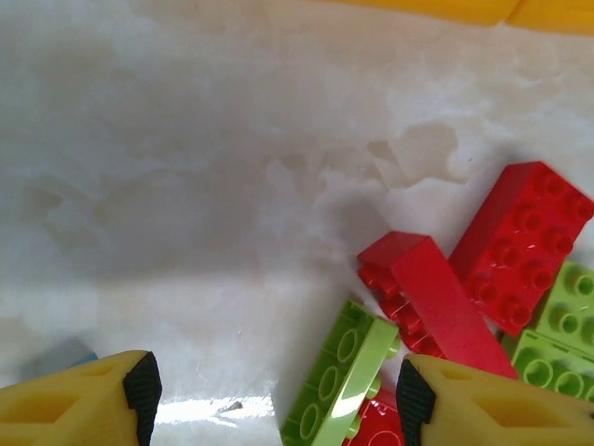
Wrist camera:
Operator: gripper right or left of the lime green brick seen at 341,386?
Robot: left
Operator: Which side of the frame must the long red brick seen at 431,300 be shifted toward so it is in line with the gripper?
Robot: left
Operator: Looking at this image, if the gripper moves 20 millimeters forward, will the fingertips stop short of the long red brick seen at 431,300?
Robot: yes
